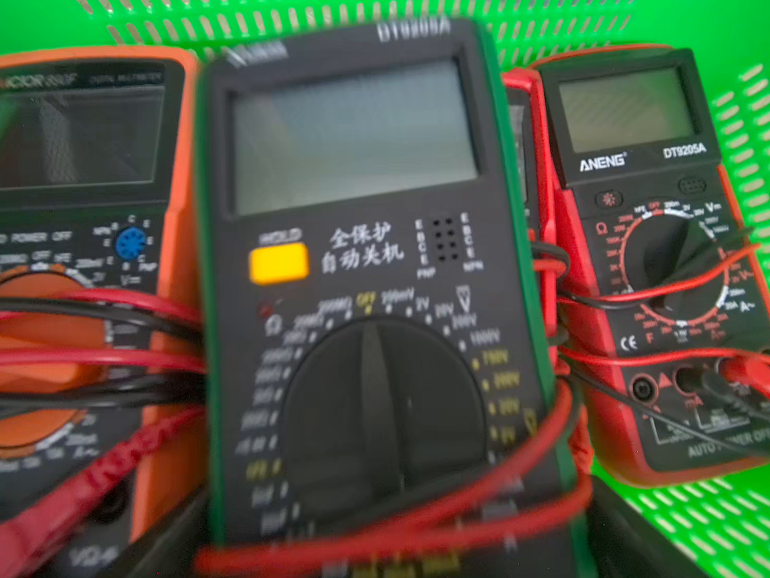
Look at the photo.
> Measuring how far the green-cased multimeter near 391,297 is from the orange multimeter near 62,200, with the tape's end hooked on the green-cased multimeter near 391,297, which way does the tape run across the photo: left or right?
left
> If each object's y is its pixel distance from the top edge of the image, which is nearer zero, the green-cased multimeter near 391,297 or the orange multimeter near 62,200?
the orange multimeter
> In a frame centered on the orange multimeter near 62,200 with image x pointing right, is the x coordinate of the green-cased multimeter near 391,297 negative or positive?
positive
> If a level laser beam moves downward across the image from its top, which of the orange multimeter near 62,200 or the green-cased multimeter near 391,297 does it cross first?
the orange multimeter
